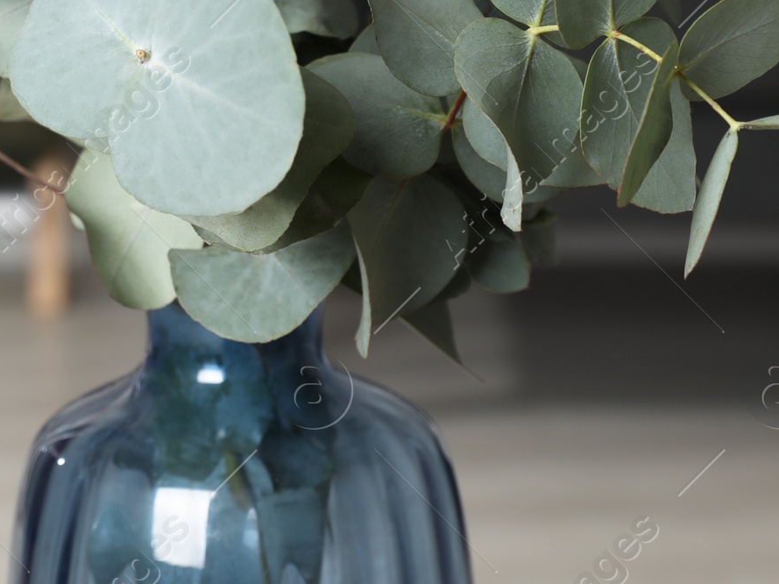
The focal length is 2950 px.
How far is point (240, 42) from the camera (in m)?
0.93
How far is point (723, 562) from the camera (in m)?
2.79
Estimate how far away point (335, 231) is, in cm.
102.8
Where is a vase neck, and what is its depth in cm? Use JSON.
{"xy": [220, 348], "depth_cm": 107.8}
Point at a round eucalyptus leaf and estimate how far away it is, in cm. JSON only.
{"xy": [161, 67], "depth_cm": 94.9}
